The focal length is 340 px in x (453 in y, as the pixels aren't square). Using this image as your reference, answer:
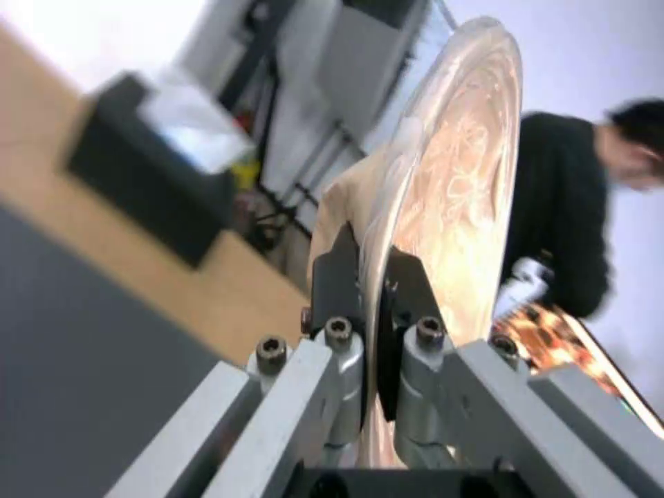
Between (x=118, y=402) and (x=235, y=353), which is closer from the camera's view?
(x=118, y=402)

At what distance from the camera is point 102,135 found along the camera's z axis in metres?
0.39

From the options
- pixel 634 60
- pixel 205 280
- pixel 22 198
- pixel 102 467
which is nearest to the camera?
pixel 102 467

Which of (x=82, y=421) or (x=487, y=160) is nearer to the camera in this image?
(x=487, y=160)

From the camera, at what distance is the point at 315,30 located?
7.922ft

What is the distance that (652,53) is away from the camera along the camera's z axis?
2.69 m

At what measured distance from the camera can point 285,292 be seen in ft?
2.15

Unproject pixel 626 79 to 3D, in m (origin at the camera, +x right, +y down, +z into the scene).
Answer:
(2.451, -1.069, 2.748)

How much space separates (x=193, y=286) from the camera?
47.8cm

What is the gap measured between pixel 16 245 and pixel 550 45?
3272 mm

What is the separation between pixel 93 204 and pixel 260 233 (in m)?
1.83

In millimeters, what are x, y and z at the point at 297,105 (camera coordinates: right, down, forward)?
(-256, -855, 2613)

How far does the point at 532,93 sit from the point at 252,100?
7.338ft

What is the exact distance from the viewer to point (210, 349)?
0.44m

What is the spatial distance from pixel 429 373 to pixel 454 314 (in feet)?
0.39

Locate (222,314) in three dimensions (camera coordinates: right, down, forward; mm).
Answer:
(-158, 68, 490)

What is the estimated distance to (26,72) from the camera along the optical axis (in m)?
0.46

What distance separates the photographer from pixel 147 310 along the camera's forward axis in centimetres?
39.9

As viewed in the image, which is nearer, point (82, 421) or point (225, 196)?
point (82, 421)

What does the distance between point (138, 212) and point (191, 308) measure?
0.380 ft

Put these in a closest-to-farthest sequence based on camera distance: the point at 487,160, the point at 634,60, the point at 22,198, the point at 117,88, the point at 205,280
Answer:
the point at 487,160
the point at 22,198
the point at 117,88
the point at 205,280
the point at 634,60

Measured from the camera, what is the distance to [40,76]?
475 millimetres

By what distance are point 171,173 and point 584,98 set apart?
11.251 feet
